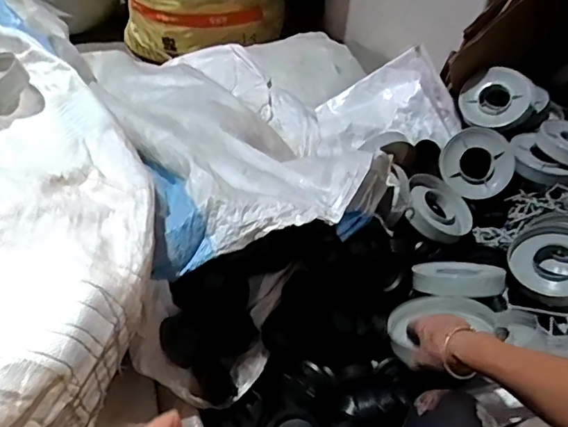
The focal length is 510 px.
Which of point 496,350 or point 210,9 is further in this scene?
point 210,9

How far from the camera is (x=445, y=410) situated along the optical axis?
2.062ft

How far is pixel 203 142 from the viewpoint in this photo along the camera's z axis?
891 millimetres

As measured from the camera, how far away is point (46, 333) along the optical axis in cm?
38.8

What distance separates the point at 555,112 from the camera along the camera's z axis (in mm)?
1255

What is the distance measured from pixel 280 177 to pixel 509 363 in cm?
38.9

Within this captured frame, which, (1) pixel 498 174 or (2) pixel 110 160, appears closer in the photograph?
(2) pixel 110 160

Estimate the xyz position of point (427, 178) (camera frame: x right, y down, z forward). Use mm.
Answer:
(310, -76, 1104)

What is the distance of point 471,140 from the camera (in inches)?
45.16

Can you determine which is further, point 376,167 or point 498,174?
point 498,174

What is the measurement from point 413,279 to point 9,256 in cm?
69.0

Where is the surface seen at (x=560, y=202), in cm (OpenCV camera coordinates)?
(59.8, -2.5, 110.5)

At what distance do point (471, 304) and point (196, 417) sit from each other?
0.47 m

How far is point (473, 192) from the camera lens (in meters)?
1.15

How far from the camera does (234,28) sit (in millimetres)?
1916

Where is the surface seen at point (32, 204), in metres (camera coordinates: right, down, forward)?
(-0.230, -0.008, 0.466)

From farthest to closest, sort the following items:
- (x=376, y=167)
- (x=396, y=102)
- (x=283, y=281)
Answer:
(x=396, y=102)
(x=376, y=167)
(x=283, y=281)

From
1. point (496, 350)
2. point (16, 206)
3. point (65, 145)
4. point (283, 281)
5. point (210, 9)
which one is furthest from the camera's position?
point (210, 9)

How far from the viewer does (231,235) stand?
61.0 centimetres

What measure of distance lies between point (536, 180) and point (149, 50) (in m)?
1.74

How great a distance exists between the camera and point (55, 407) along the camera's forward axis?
1.329 ft

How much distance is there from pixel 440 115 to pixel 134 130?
83.1cm

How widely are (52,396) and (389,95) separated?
1.17 m
